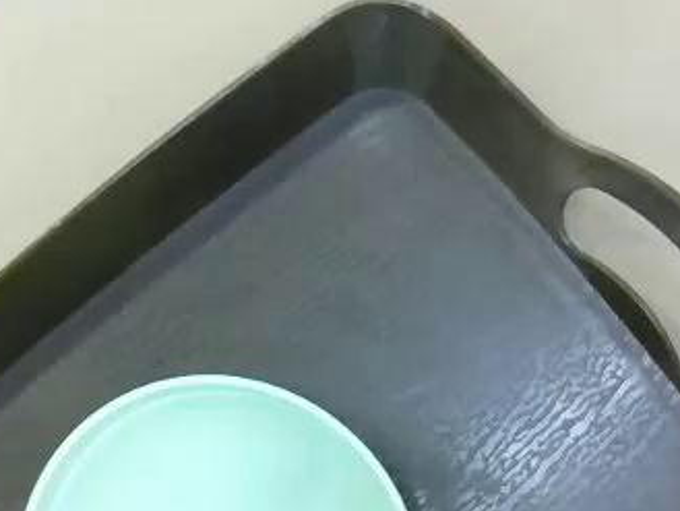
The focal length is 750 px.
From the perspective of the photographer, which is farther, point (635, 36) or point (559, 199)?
point (635, 36)

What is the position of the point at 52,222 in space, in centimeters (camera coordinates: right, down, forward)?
(-11.2, -1.4, 28.1)

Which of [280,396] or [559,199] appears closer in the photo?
[280,396]

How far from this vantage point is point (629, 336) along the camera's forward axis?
0.772 ft

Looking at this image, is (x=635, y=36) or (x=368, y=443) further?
(x=635, y=36)

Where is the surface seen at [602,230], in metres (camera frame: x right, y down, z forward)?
(0.090, -0.010, 0.249)

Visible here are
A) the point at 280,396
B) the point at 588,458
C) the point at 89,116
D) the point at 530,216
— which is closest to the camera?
the point at 280,396

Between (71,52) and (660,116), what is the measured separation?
24.0 cm

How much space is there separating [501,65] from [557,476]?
5.90 inches

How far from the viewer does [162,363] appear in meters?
0.255

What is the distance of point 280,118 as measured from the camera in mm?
266

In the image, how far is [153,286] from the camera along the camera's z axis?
0.263 metres

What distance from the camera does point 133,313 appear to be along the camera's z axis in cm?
26.1

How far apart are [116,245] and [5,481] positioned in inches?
3.84

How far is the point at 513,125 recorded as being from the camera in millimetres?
245

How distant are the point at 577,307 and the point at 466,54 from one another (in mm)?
92

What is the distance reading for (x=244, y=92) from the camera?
0.255m

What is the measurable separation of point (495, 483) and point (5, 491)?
6.90 inches

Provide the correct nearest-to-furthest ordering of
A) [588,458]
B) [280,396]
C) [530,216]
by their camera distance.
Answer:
1. [280,396]
2. [588,458]
3. [530,216]

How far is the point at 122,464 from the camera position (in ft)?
0.640

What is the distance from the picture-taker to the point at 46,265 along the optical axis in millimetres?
251

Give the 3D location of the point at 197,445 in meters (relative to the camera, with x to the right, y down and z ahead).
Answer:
(-0.038, 0.051, 0.196)

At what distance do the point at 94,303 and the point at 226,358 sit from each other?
56 mm
